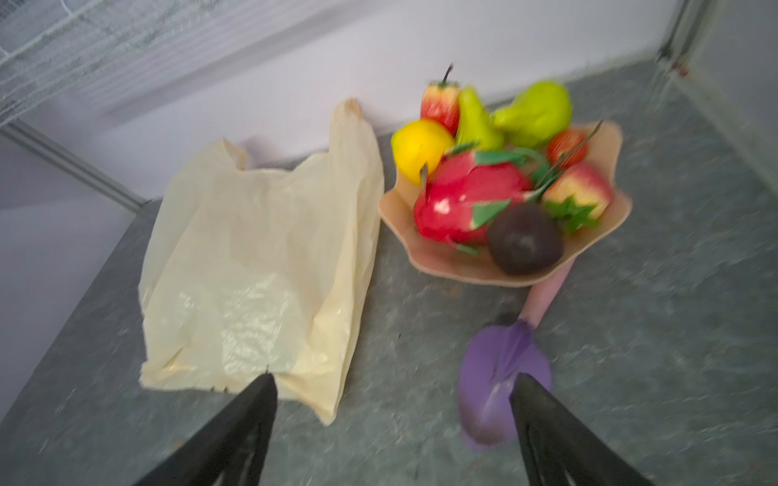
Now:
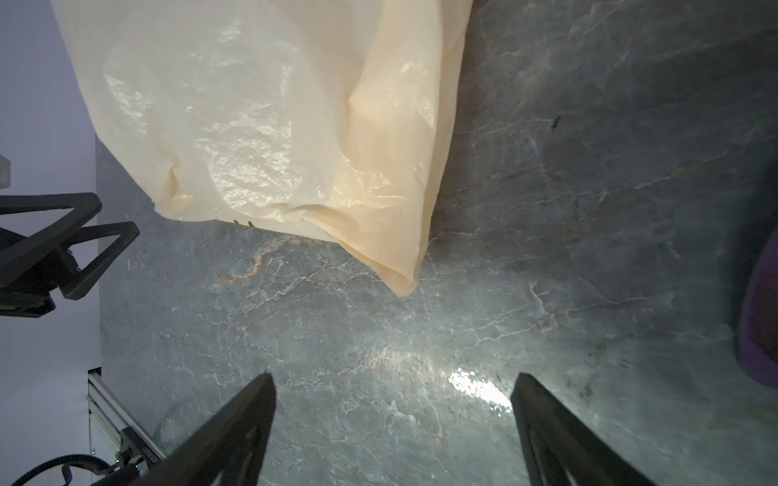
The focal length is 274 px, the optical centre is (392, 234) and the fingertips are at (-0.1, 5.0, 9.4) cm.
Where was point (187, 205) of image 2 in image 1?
[171, 375]
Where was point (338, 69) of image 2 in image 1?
[310, 305]
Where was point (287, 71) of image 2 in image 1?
[286, 304]
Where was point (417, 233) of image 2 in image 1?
[337, 387]
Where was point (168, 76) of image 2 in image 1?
[222, 299]
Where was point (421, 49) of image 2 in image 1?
[346, 304]
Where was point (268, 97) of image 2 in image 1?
[272, 314]
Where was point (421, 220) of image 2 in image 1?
[340, 378]
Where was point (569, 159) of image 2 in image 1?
[403, 352]
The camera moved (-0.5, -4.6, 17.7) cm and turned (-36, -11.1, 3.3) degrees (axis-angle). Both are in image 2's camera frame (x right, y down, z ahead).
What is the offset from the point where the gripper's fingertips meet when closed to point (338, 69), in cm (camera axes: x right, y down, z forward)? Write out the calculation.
Same point in image 1: (310, 305)
Lens distortion: small, but non-square pixels can throw off triangulation
Depth by eye ≈ 14.3 cm
Right of the camera ≈ -2.8 cm
Down from the camera ≈ -8.1 cm
Offset = (right, down, depth) - fingertips = (-2.8, -8.1, 14.3) - (-0.1, 5.0, 9.4) = (-2.7, -13.1, 4.9) cm
Between the fingers? no
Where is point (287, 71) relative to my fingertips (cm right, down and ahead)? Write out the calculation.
Same point in image 1: (286, 304)
Lens distortion: small, but non-square pixels can throw off triangulation
Depth by eye ≈ 14.6 cm
Right of the camera ≈ -5.6 cm
Down from the camera ≈ -8.2 cm
Offset = (right, down, depth) - fingertips = (-5.6, -8.2, 14.6) - (-0.1, 5.0, 9.4) = (-5.5, -13.2, 5.2) cm
Between the fingers? no
